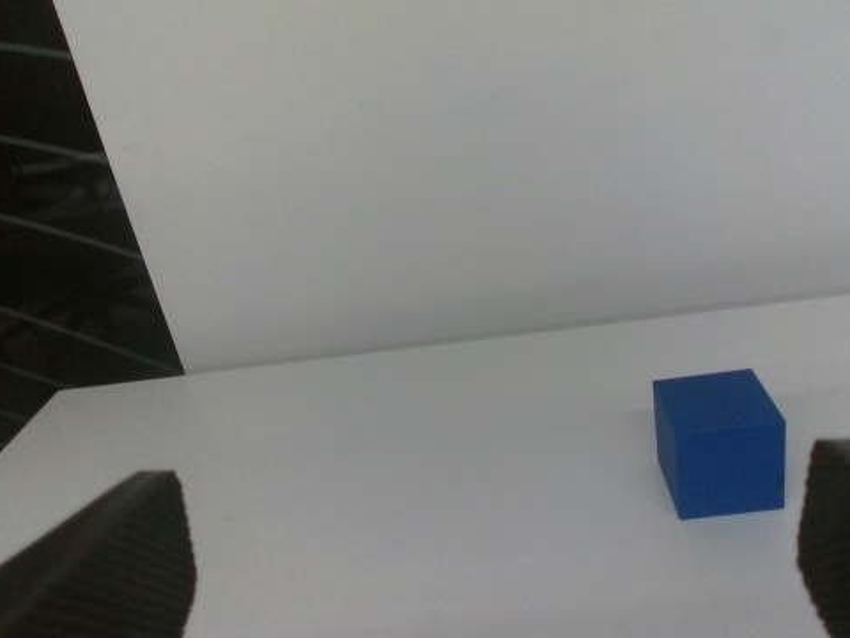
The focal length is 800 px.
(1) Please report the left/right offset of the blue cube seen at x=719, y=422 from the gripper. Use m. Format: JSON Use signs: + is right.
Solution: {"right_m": 0.115}
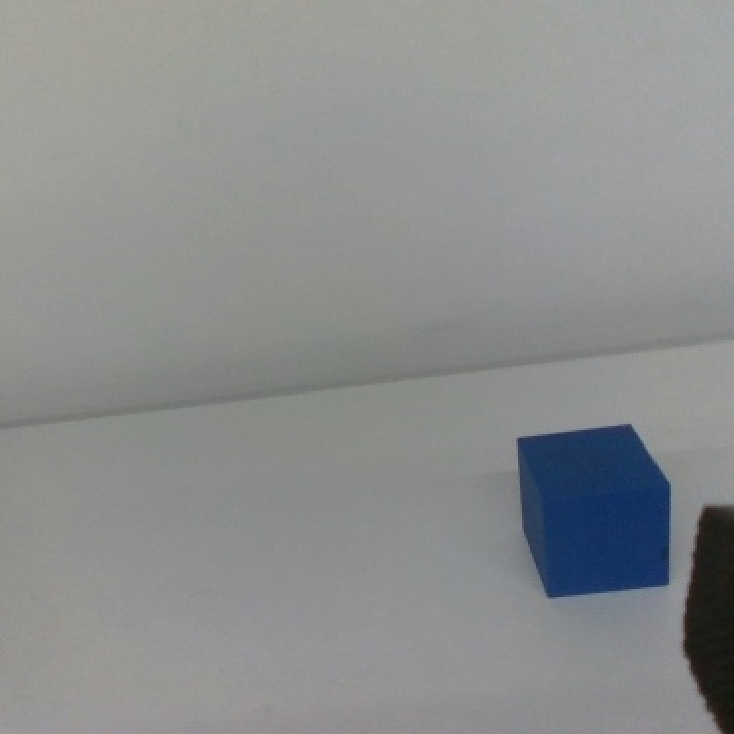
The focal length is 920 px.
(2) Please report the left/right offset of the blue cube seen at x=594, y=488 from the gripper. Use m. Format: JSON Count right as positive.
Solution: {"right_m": 0.115}
